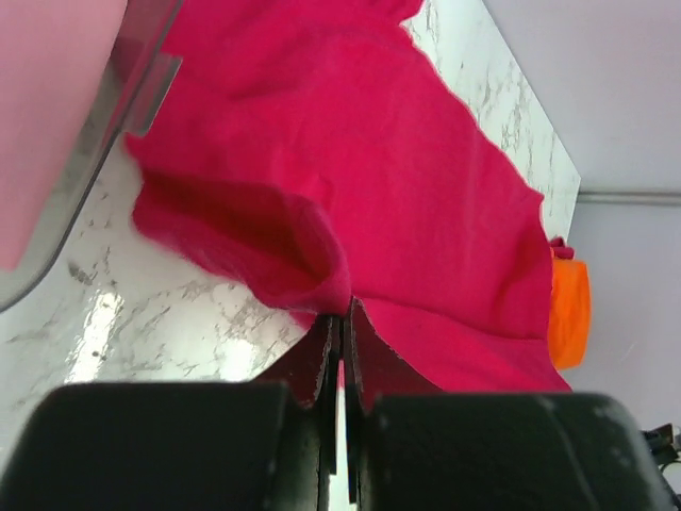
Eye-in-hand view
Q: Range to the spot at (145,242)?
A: 25 centimeters.
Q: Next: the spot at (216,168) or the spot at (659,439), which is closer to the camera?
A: The spot at (216,168).
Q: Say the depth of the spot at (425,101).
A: 39 centimeters.
